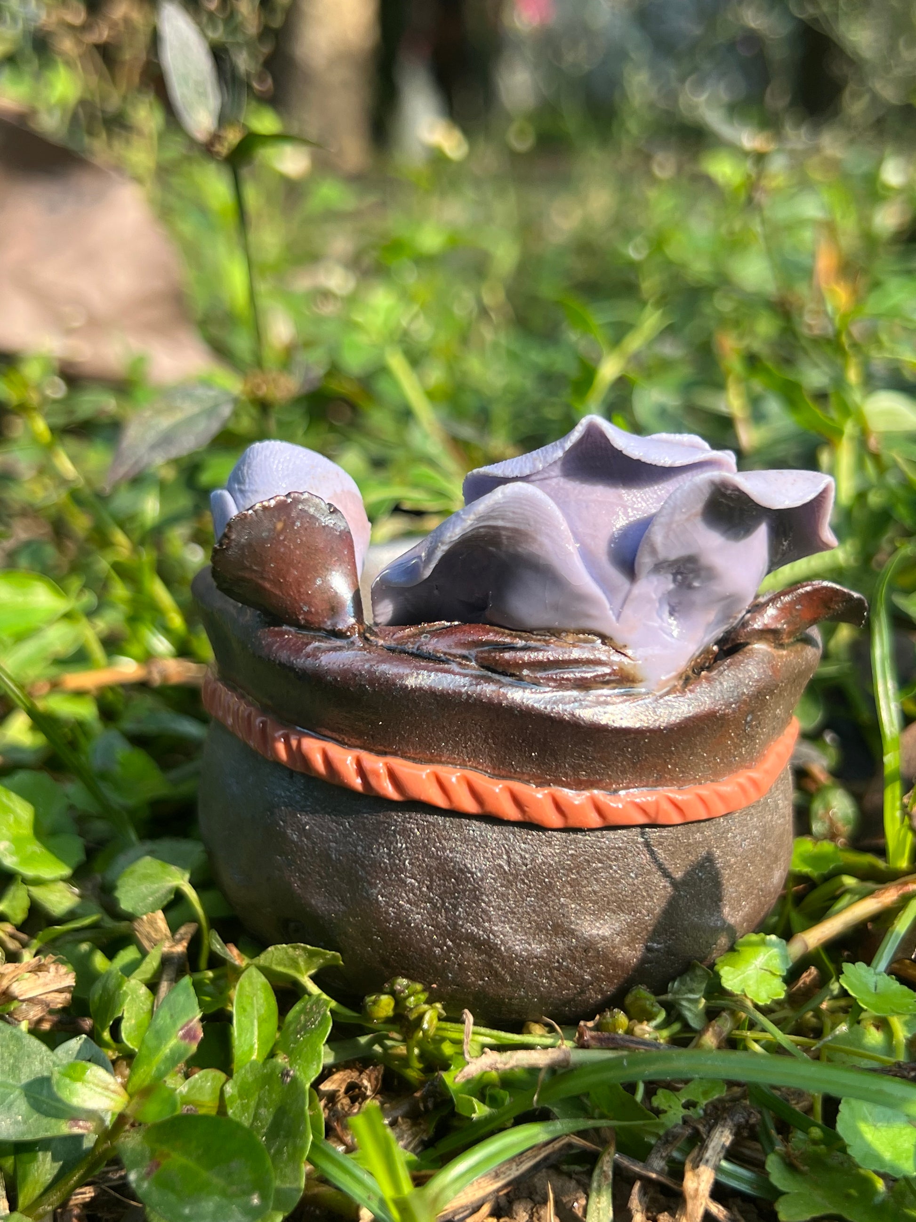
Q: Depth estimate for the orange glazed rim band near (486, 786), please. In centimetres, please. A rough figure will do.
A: 18 centimetres.
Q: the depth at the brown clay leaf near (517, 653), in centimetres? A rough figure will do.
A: Roughly 18 centimetres from the viewpoint.
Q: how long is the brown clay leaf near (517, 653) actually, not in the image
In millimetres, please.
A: I'd say 29 millimetres.
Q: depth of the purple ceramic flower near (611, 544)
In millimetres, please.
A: Roughly 185 millimetres.
